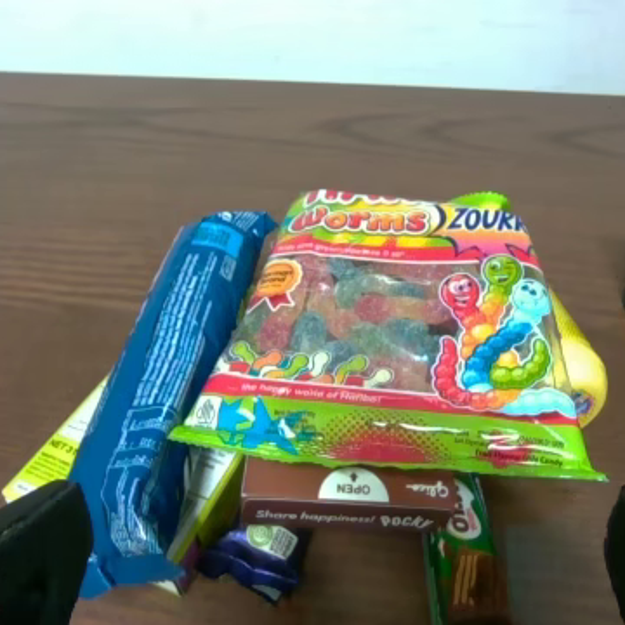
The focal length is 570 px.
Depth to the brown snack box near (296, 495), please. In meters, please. Approx. 0.191 m
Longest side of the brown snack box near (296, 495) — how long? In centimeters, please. Approx. 7.4 cm
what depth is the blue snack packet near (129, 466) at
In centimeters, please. Approx. 18.3 cm
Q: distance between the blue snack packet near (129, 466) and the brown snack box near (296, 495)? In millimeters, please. Approx. 56 mm
